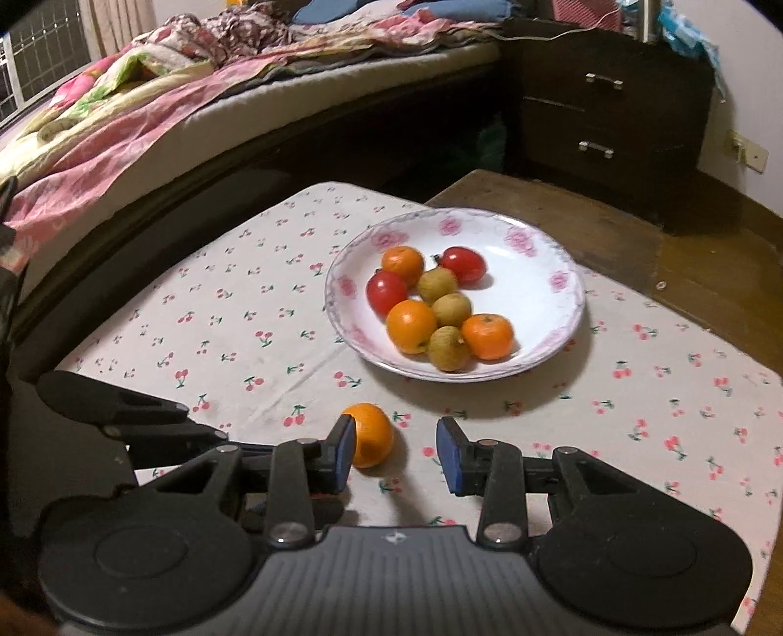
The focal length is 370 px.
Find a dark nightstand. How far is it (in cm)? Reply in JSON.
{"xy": [607, 113], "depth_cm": 66.8}
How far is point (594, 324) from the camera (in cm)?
24.9
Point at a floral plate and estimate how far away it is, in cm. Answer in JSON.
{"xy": [531, 283], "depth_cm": 27.1}
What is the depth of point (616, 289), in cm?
26.3
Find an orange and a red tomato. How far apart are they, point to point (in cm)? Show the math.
Orange: pixel (373, 427), depth ≈ 18.6 cm
Red tomato: pixel (387, 288), depth ≈ 25.1 cm
Offset across the image ≈ 8.1 cm
Depth offset = 25.1 − 18.6 = 6.5 cm
Total distance = √(offset across the image² + depth offset²) = √(8.1² + 6.5²) = 10.4 cm
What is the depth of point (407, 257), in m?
0.27
